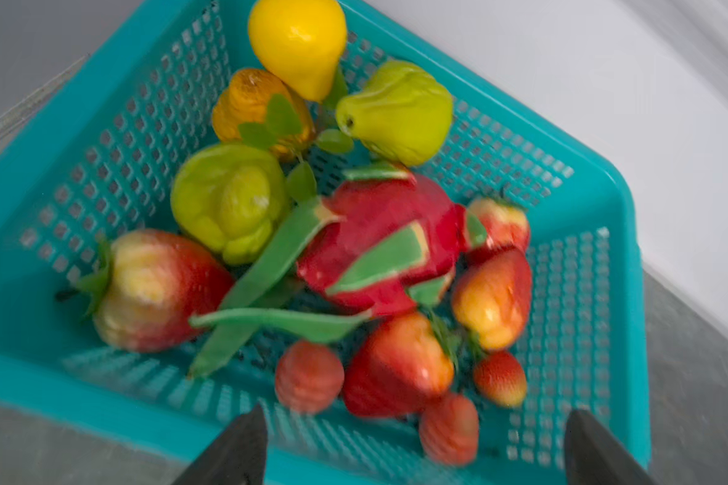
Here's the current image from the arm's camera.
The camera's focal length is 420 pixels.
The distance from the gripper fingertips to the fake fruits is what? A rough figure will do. 17 centimetres.
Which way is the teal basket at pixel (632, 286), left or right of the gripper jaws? Right.
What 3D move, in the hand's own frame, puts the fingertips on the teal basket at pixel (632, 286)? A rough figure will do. 17 centimetres to the right, 10 centimetres down, 18 centimetres forward.
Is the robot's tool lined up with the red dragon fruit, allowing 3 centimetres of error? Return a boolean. False
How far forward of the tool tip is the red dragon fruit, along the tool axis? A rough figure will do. 14 centimetres.
